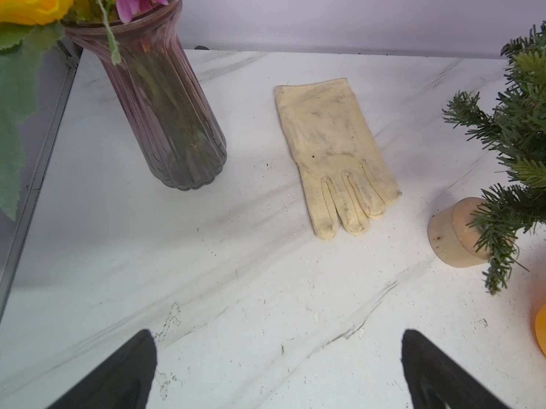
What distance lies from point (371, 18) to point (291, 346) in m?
0.513

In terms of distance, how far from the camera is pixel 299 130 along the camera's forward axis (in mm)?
376

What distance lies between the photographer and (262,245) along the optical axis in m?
0.321

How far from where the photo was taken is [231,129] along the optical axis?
38.2 centimetres

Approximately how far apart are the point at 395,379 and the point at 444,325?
9.0 cm

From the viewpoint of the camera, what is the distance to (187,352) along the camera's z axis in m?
0.275

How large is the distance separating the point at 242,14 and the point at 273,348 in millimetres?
481

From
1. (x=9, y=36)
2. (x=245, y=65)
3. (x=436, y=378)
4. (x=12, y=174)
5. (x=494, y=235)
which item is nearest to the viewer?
(x=436, y=378)

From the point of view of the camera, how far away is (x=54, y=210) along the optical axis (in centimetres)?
32.4

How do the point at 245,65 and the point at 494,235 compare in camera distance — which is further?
the point at 245,65

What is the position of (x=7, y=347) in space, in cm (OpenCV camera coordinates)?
(-27.8, 14.1, 26.9)

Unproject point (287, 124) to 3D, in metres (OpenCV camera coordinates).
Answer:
(0.023, -0.115, 0.378)

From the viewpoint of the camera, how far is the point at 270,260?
314 mm

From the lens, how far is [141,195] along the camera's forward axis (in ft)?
1.103

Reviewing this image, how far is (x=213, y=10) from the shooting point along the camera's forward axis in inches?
16.30

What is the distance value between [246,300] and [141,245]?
146mm

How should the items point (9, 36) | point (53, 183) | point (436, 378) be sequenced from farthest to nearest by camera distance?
point (53, 183), point (9, 36), point (436, 378)

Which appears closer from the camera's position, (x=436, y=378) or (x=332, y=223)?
(x=436, y=378)

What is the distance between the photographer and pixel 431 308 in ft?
0.992

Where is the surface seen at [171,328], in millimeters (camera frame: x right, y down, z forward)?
(-114, 130, 282)

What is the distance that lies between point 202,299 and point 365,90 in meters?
0.403

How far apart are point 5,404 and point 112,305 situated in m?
0.117

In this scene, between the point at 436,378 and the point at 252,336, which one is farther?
the point at 252,336
